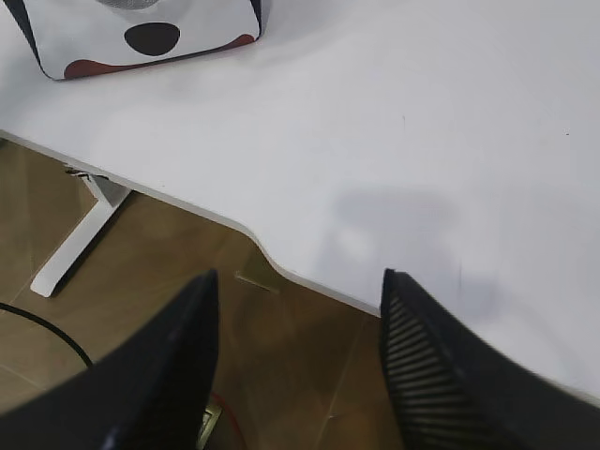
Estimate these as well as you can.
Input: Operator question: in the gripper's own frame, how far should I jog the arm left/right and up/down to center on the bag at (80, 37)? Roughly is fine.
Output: Left by 21 centimetres, up by 4 centimetres
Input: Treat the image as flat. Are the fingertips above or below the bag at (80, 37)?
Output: Below
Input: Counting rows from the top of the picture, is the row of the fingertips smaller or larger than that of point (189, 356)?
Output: Smaller
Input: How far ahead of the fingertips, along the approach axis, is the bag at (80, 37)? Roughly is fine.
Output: 40 centimetres
